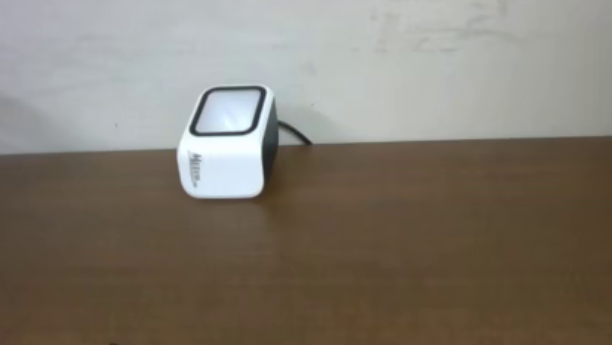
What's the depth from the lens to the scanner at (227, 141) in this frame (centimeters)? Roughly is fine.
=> Depth: 51 cm.
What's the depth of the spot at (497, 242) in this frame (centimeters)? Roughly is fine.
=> Depth: 40 cm.
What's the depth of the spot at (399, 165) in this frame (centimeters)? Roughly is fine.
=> Depth: 56 cm.
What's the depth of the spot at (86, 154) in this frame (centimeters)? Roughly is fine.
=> Depth: 68 cm.
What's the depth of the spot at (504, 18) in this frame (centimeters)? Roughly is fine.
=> Depth: 54 cm.
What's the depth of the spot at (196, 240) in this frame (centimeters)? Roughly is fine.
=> Depth: 46 cm.
